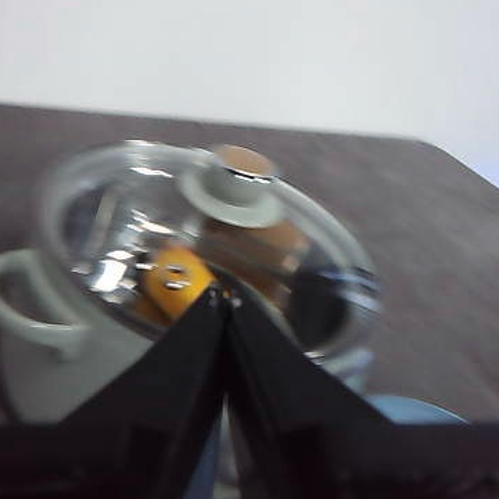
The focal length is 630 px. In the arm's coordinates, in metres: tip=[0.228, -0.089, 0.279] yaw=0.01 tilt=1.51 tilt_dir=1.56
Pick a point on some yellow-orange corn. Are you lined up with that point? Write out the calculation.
Yellow-orange corn: at (175, 279)
Where the gripper would land, going straight down: below the image
Gap right in the image ≈ 0.010 m
Gap up in the image ≈ 0.200 m
Image right, in the arm's axes = (cos(yaw), sin(yaw)) = (cos(0.01), sin(0.01)) = (1.000, 0.010)
Image up, in the arm's axes = (-sin(yaw), cos(yaw)) = (-0.010, 1.000)
Move = gap right × image right + gap up × image up = 0.010 × (1.000, 0.010) + 0.200 × (-0.010, 1.000) = (0.008, 0.200) m
Goal = tip + move = (0.228, -0.089) + (0.008, 0.200) = (0.236, 0.111) m
Distance to move = √(0.008² + 0.200²) = 0.200 m
Lined up (within 0.02 m)? 0.200 ≥ 0.02, so no
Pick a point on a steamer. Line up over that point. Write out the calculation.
Steamer: at (63, 356)
Where the gripper would land, going straight down: below the image
Gap right in the image ≈ -0.039 m
Gap up in the image ≈ 0.160 m
Image right, in the arm's axes = (cos(yaw), sin(yaw)) = (cos(0.01), sin(0.01)) = (1.000, 0.010)
Image up, in the arm's axes = (-sin(yaw), cos(yaw)) = (-0.010, 1.000)
Move = gap right × image right + gap up × image up = -0.039 × (1.000, 0.010) + 0.160 × (-0.010, 1.000) = (-0.041, 0.160) m
Goal = tip + move = (0.228, -0.089) + (-0.041, 0.160) = (0.187, 0.071) m
Distance to move = √((-0.041)² + 0.160²) = 0.165 m
Lined up to begin with (within 0.02 m)? 0.165 ≥ 0.02, so no
